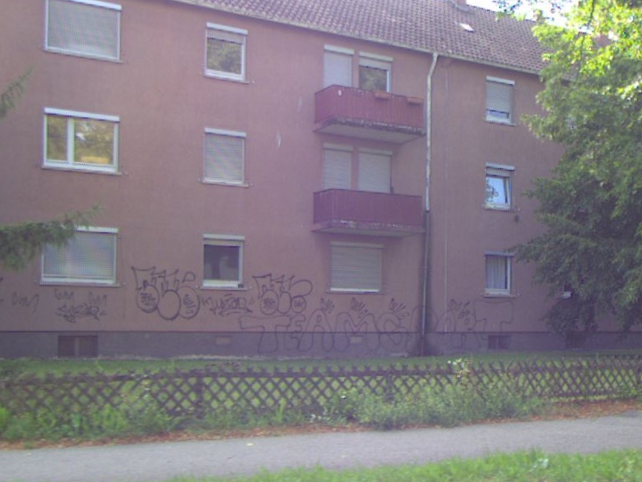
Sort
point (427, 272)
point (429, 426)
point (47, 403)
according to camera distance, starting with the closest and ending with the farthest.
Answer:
point (47, 403), point (429, 426), point (427, 272)

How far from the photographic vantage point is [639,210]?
73.9 feet

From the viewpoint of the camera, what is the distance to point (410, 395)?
10.9m

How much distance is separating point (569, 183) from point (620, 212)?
1.54 m

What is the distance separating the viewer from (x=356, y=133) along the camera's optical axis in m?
25.9

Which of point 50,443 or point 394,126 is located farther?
point 394,126

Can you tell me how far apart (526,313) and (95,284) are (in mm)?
14523

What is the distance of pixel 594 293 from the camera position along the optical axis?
2200 cm

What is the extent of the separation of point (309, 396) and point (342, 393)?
0.43 metres

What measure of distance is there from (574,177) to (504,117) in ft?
23.1

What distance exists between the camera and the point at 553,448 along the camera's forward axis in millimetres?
7985

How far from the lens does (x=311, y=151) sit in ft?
82.5

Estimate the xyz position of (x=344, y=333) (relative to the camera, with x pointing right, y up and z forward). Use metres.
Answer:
(0.70, -2.62, 25.42)

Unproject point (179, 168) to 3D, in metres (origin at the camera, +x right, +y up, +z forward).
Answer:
(-3.77, 1.82, 23.16)

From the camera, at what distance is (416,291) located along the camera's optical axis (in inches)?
1052

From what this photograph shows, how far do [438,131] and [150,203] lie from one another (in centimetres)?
977

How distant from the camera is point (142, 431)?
365 inches

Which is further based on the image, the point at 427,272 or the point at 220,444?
the point at 427,272

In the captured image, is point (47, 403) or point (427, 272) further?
point (427, 272)

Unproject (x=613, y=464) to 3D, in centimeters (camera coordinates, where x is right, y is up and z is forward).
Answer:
(257, -188, 743)

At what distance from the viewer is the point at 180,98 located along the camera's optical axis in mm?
23283

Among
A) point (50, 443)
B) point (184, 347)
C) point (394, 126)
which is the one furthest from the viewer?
point (394, 126)

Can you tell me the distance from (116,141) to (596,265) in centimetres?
1267
